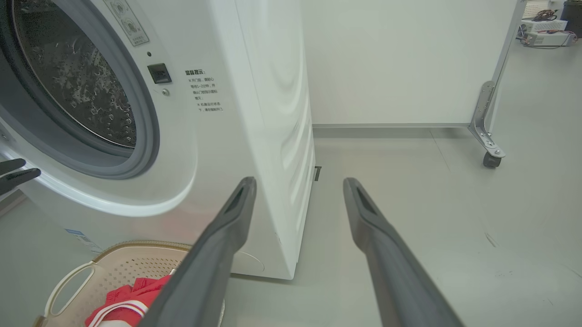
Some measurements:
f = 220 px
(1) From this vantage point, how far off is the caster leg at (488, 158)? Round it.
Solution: About 28 inches
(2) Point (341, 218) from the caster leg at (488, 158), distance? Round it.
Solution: About 21 inches
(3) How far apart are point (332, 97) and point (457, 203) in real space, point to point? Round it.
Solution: About 21 inches
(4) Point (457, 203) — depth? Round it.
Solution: About 25 inches
